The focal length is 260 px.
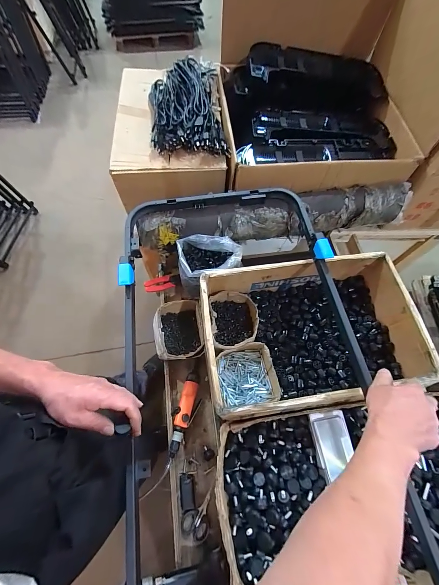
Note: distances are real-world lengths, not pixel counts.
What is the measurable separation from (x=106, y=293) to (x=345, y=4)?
1.724 m

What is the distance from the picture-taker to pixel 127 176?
2.436ft

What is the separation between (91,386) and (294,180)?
754 mm

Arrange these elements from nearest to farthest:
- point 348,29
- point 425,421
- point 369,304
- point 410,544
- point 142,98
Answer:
1. point 425,421
2. point 410,544
3. point 369,304
4. point 142,98
5. point 348,29

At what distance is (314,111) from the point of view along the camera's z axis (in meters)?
0.914

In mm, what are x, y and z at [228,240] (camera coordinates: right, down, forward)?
(26, -150, 729)

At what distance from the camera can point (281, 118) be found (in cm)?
88.3

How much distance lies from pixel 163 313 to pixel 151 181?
1.309ft

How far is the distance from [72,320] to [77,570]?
1.321 meters

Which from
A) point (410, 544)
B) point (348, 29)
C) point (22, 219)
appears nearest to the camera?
point (410, 544)

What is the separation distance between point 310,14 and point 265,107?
1.425 feet

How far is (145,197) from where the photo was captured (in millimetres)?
816

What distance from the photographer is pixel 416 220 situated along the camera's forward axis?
0.936m

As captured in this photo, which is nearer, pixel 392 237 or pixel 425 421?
pixel 425 421

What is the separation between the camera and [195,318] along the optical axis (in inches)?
31.50

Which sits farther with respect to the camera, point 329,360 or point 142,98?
point 142,98

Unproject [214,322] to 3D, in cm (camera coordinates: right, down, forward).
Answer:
(-1.6, 8.5, 73.5)

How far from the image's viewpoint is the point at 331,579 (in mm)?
212

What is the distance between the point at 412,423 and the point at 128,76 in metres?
1.255

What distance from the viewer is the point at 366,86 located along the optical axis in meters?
0.879

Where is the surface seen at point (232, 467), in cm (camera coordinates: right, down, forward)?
(2.8, 39.5, 57.6)

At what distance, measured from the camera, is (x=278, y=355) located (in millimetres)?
723

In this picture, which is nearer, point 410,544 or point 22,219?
point 410,544
